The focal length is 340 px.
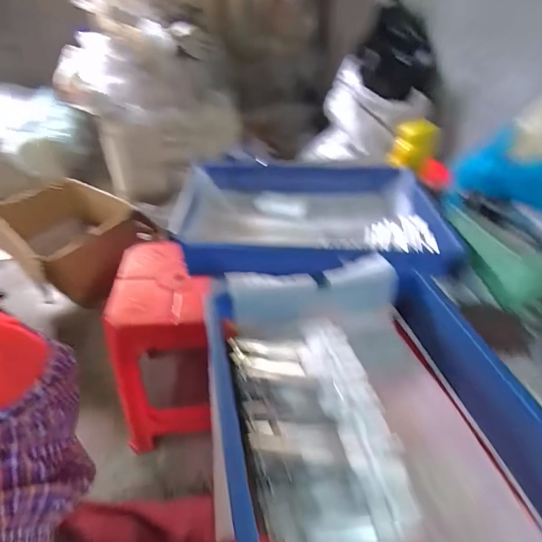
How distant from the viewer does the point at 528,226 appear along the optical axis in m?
0.453

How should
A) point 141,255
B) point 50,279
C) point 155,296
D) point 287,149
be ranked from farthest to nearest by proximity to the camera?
point 287,149 > point 50,279 > point 141,255 > point 155,296

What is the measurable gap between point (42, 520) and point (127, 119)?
1092 millimetres

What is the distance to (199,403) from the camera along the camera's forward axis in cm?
82.1

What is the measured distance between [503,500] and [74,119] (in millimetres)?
1959

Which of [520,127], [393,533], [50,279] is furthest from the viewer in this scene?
[50,279]

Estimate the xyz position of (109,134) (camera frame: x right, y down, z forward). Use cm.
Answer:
(-50.3, -42.7, 105.6)

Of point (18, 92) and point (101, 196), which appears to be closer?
point (101, 196)

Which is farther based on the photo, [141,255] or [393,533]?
[141,255]

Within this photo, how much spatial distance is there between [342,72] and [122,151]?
71.7cm

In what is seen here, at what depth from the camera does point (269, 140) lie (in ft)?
4.562

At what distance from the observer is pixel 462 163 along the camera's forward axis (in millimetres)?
585

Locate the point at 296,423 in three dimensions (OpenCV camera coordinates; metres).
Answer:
(0.022, 0.136, 0.303)

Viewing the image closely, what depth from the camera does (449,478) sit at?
309mm

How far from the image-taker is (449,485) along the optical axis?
0.305 metres

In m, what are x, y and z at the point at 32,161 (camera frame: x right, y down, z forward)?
(-1.096, -0.502, 1.554)

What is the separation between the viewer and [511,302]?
0.468 metres

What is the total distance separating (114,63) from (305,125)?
2.348 feet

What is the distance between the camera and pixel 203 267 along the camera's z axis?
0.500m

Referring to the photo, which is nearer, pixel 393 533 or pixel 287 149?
pixel 393 533

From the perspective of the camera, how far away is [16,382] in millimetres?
272

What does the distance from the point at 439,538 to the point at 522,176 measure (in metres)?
0.483

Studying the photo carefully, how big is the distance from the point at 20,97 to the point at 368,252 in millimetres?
1938
